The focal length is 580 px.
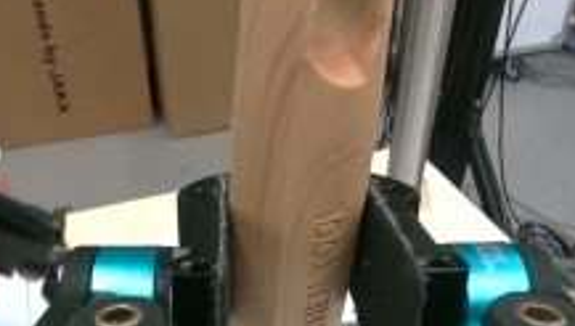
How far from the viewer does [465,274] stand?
0.255 feet

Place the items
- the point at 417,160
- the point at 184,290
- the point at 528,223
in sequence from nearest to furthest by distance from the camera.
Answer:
1. the point at 184,290
2. the point at 417,160
3. the point at 528,223

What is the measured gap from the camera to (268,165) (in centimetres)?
8.9

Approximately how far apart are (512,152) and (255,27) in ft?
6.535

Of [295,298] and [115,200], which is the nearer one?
[295,298]

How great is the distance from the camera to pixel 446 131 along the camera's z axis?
1.496 m

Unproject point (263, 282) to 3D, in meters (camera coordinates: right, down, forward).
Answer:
(-0.004, 0.021, 0.101)

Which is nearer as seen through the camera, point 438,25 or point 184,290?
point 184,290

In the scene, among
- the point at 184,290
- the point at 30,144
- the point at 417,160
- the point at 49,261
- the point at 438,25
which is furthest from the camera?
the point at 30,144

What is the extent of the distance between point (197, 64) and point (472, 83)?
0.856 meters

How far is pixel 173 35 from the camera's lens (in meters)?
1.782

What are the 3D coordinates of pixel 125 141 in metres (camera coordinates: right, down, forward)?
(-0.553, -0.072, 1.934)

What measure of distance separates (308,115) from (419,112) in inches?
7.69

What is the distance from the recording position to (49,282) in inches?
12.12

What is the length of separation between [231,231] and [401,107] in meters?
0.185

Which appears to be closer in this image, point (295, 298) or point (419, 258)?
point (419, 258)

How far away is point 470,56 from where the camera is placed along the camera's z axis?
4.571 ft

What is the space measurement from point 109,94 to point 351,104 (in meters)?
1.913

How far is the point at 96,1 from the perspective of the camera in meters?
1.710

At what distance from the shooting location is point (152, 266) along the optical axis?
83 millimetres

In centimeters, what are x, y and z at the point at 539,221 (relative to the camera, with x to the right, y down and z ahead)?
(68.7, 16.3, 164.5)

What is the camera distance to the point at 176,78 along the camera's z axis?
1859 millimetres

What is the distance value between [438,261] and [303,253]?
0.024m
